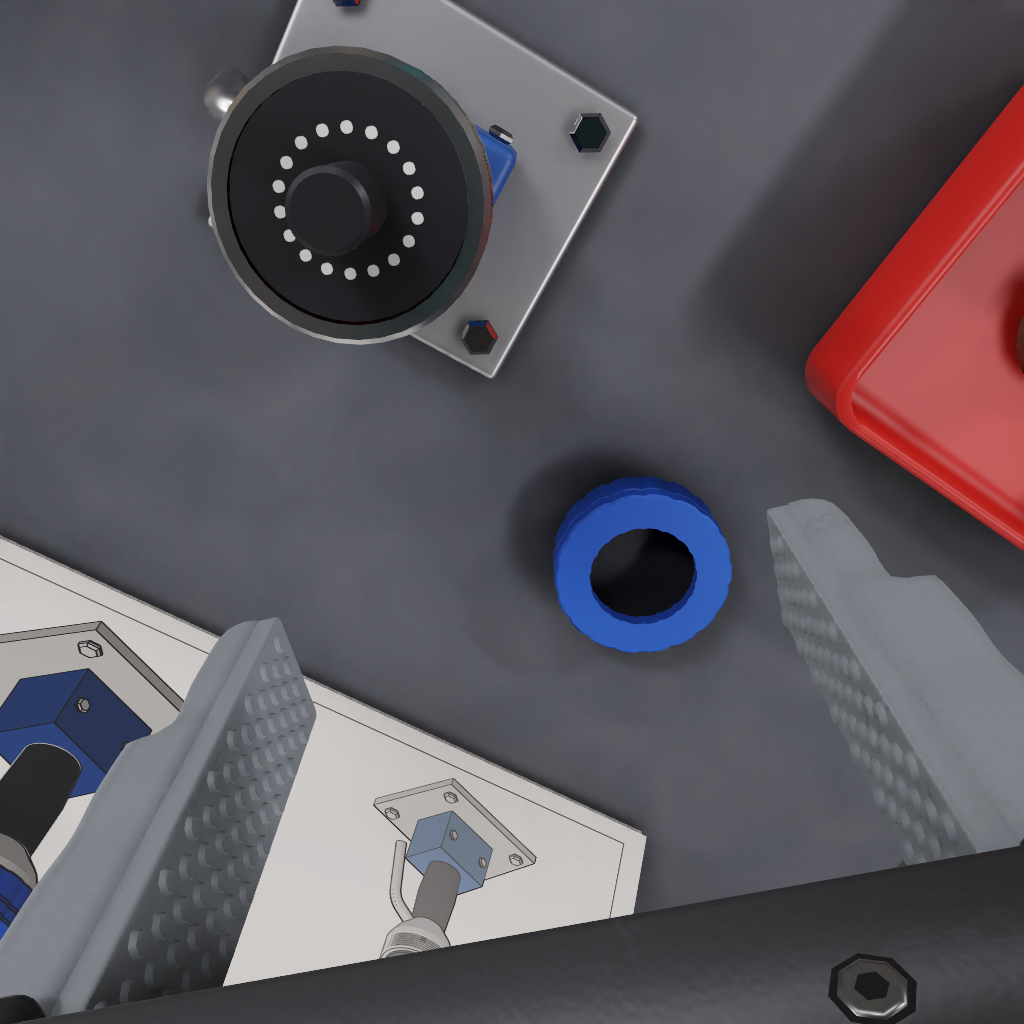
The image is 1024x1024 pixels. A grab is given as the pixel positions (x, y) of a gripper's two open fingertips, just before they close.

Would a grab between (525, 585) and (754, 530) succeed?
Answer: Yes

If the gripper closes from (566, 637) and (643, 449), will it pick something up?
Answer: Yes

